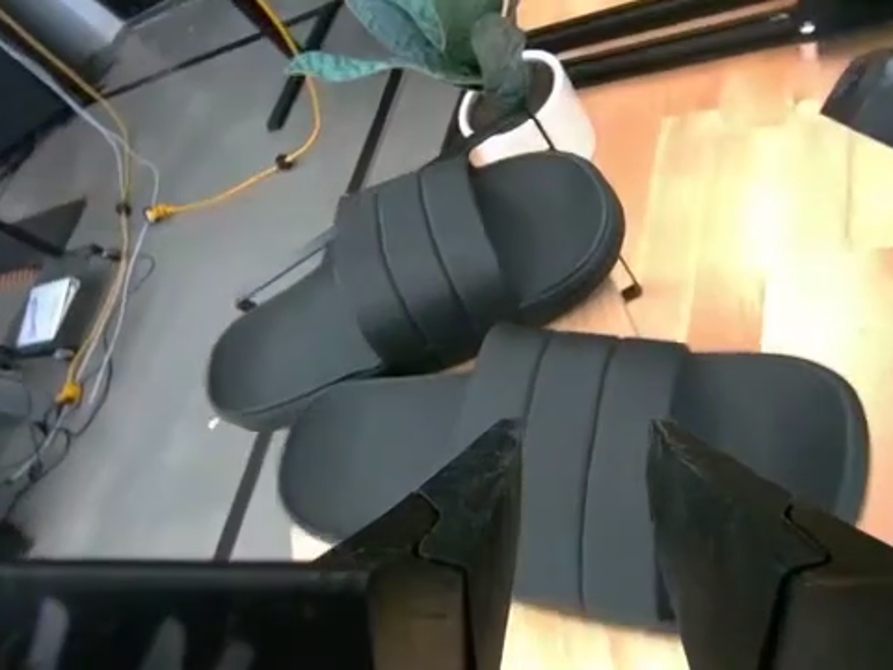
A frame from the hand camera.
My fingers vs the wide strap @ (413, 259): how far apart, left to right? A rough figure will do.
left 6 cm

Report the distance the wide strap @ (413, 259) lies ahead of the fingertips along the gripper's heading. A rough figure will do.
approximately 14 cm

